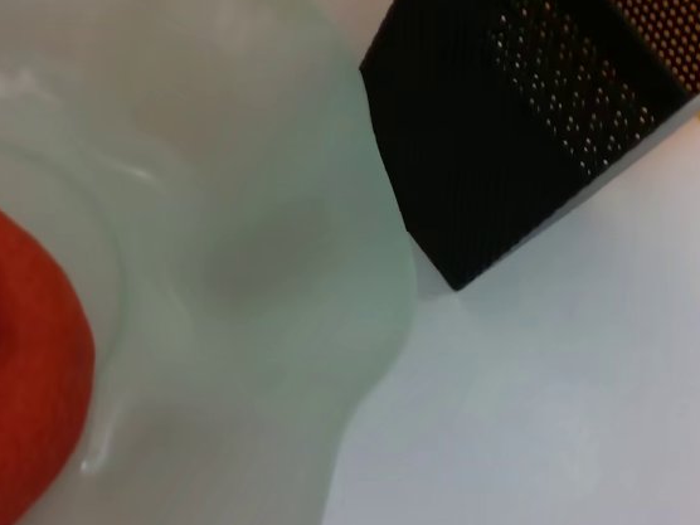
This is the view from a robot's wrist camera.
| depth offset the fruit plate @ <258, 283> relative to the orange @ <6, 384> | 0.07 m |
| range the fruit plate @ <258, 283> to the pen holder @ <520, 108> | 0.09 m |
| the orange @ <6, 384> to the point at <615, 164> straight line | 0.14 m |
| the point at <35, 467> distance from viewpoint | 0.16 m |
| the pen holder @ <520, 108> camera range | 0.19 m |
| closer to viewer the point at <667, 266> vs the point at <408, 370> | The point at <408, 370> |
